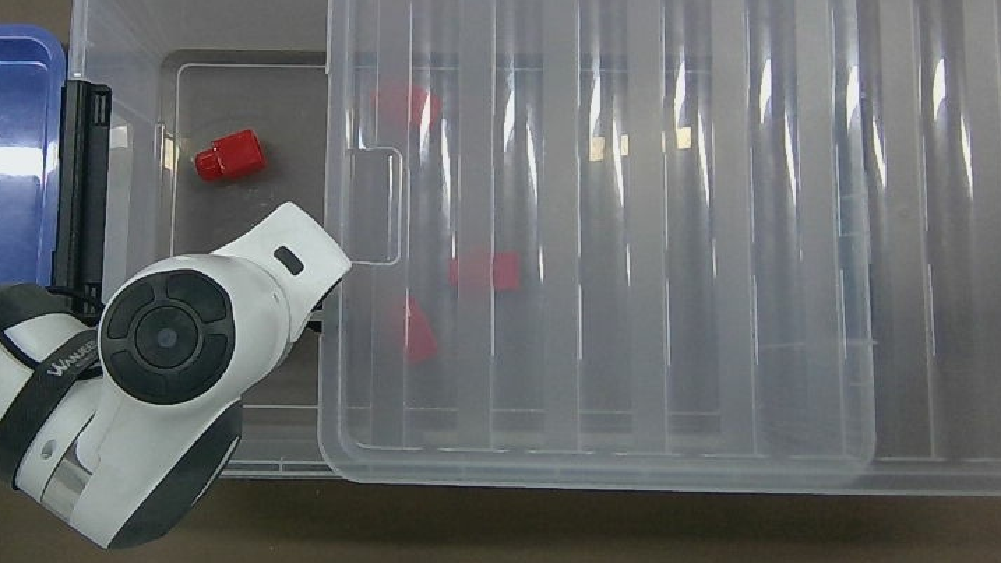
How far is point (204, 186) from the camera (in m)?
0.856
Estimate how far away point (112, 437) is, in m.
0.505
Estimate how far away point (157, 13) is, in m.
0.873
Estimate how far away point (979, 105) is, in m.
0.686
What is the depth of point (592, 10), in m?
0.698
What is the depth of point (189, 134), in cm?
86.9
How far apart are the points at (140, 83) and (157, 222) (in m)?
0.131
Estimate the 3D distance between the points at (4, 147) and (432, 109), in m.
0.386
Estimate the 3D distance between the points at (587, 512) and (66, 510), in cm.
47.9
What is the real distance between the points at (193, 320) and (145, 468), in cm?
9.0
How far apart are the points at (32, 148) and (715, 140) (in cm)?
57.7
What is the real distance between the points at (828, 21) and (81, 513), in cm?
60.3
